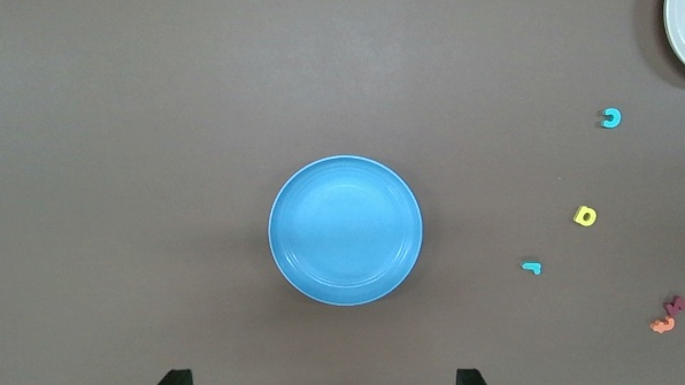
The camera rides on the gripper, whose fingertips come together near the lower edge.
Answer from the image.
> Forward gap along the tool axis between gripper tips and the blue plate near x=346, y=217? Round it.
about 17 in
